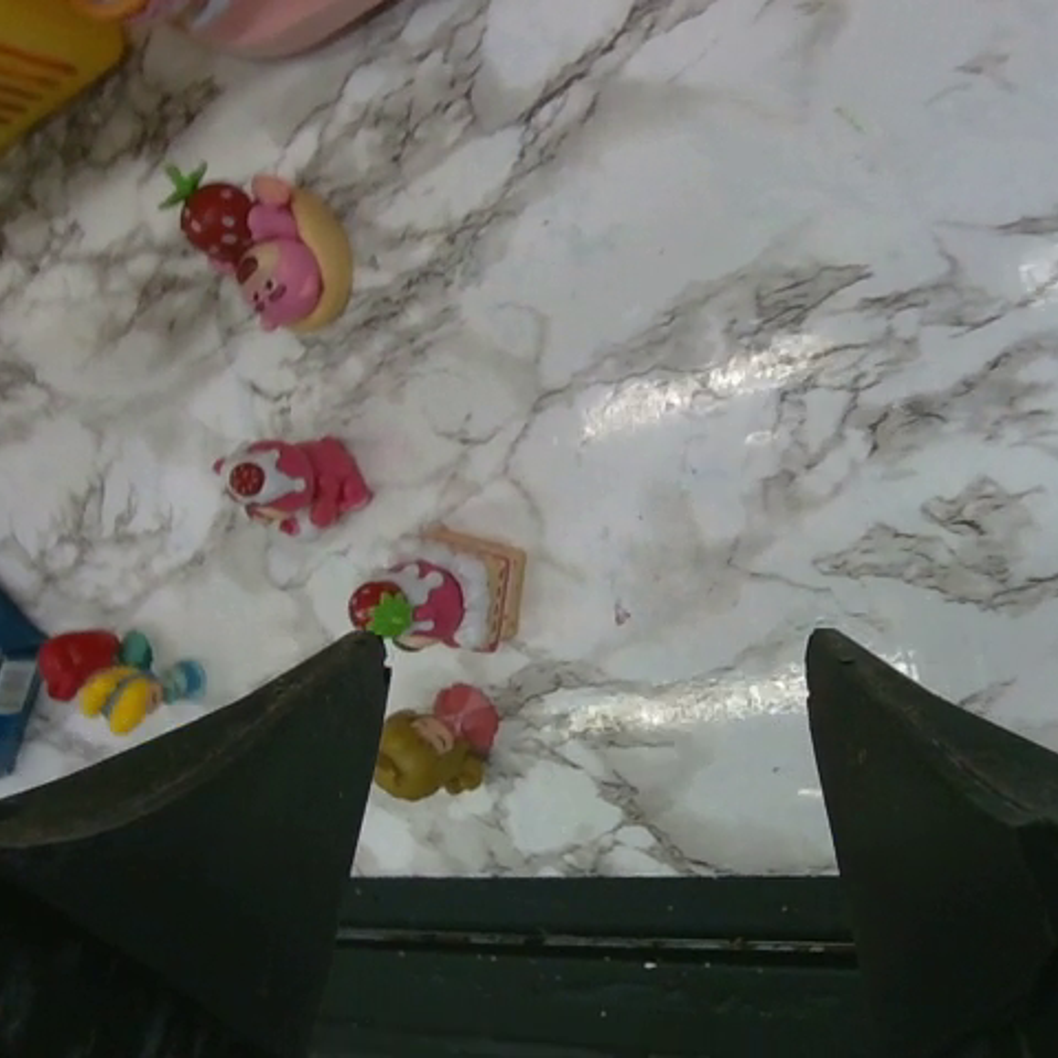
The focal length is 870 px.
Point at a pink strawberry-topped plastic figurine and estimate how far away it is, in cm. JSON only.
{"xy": [276, 236], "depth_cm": 35.2}
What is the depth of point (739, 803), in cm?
33.1
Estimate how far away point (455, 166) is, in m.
0.345
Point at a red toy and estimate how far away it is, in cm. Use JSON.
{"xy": [305, 486], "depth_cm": 35.3}
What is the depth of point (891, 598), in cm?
29.5
